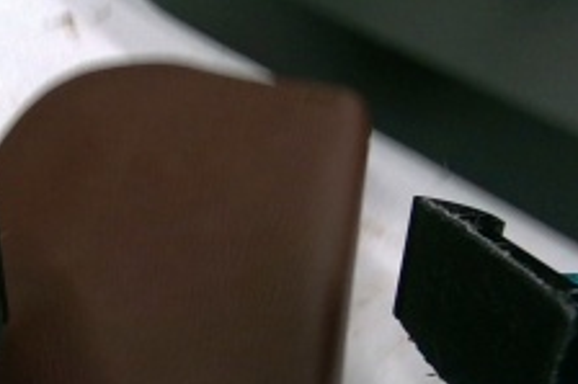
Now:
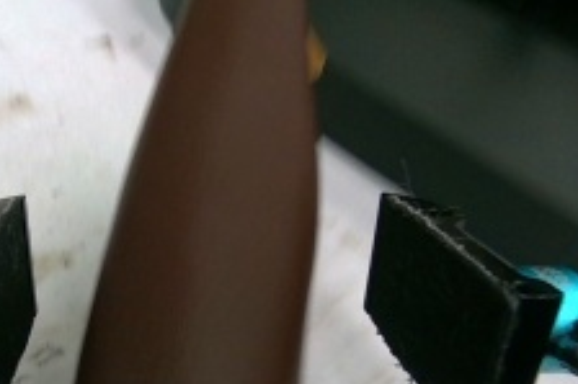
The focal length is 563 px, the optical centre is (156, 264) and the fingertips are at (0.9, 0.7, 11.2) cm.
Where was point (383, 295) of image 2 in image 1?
[415, 300]
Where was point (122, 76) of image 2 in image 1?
[87, 56]
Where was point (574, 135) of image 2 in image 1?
out of view
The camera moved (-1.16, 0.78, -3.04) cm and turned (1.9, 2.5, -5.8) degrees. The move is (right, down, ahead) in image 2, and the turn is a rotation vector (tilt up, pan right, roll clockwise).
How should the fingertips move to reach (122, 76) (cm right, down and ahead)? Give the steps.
Same point in image 1: (87, 56)
Lens distortion: small
Corrected for the turn = (87, 56) rotated by (-1.9, -2.5, 5.8) degrees = (83, 69)
Shift in x = 83 - 122 = -39 px
Pixels from centre = 83 - 156 = -73 px
Depth = (focal length * move right - pixels from centre * move ahead) / shift = (563 * (-1.16) - (-73) * (-3.04)) / (-39) = (-653.08 - 221.92) / (-39) = -875 / (-39) = 22.4 cm
Right of the camera = (x - centre x) * depth / focal length = (122 - 156) * 22.4 / 563 = -1.4 cm
Down from the camera = (y - centre y) * depth / focal length = (76 - 264) * 22.4 / 563 = -7.5 cm
From the fingertips = (right, down, depth) - fingertips = (-1.4, -7.5, 22.4) - (0.9, 0.7, 11.2) = (-2.3, -8.2, 11.2) cm
Between the fingers? no
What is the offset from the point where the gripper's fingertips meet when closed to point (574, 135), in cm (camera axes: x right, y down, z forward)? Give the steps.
Same point in image 1: out of view, so can't triangulate
Estimated depth: about 21.2 cm
Right of the camera: about 15.9 cm
Down from the camera: about -4.9 cm
From the fingertips = (right, down, depth) - fingertips = (15.9, -4.9, 21.2) - (0.9, 0.7, 11.2) = (15.0, -5.6, 10.0) cm
Between the fingers? no
